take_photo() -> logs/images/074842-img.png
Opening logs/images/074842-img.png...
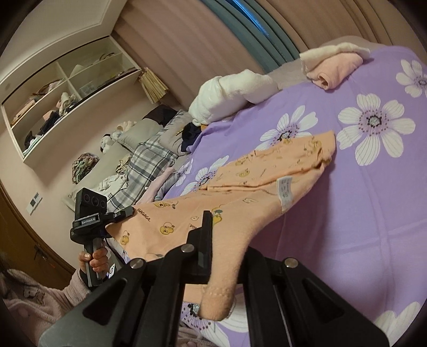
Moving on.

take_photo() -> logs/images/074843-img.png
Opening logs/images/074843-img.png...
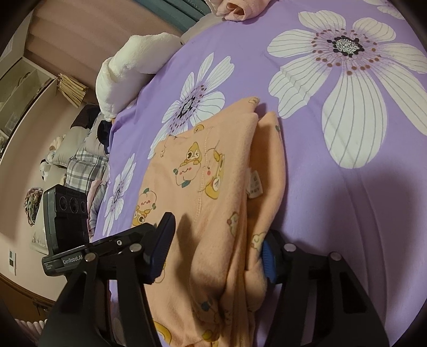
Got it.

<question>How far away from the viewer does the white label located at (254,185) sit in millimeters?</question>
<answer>roughly 110 mm</answer>
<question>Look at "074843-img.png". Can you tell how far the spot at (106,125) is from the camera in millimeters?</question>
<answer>roughly 682 mm</answer>
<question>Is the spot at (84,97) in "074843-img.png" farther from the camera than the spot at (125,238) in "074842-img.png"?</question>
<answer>yes</answer>
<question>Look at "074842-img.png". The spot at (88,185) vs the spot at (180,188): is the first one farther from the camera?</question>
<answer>yes</answer>
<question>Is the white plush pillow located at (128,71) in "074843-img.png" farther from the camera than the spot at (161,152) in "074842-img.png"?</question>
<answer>no</answer>
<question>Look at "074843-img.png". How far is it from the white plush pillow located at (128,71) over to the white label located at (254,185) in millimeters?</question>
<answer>roughly 518 mm</answer>
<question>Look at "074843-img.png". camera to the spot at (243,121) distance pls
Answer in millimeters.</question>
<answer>roughly 108 mm</answer>
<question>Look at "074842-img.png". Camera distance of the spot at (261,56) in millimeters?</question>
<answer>roughly 1048 mm</answer>
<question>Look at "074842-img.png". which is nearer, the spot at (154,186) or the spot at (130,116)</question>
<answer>the spot at (154,186)</answer>
